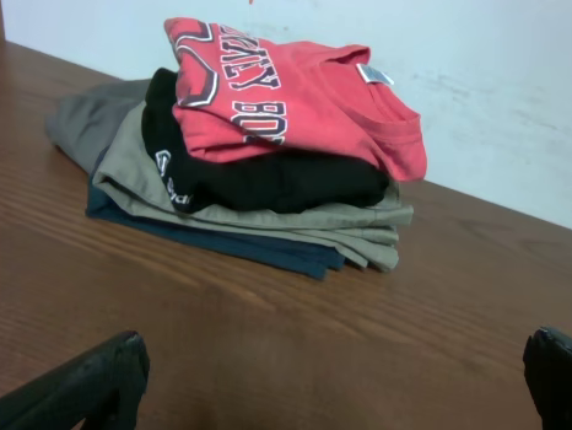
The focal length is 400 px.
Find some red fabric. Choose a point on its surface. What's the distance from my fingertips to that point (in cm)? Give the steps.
Where the fingertips would meet: at (333, 351), depth ≈ 9.5 cm
Red fabric: at (270, 97), depth ≈ 34.2 cm
Ahead = object depth − fingertip depth = 34.2 − 9.5 = 24.7 cm
Right of the fingertips ≈ -5.7 cm
Down from the fingertips ≈ -13.1 cm
Total distance = √(ahead² + right² + down²) = √(24.7² + (-5.7)² + (-13.1)²) = 28.5 cm
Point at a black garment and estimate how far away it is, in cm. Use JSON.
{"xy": [292, 179], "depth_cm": 34.0}
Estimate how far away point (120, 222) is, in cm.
34.3
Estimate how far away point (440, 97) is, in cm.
54.8
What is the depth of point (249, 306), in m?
0.312
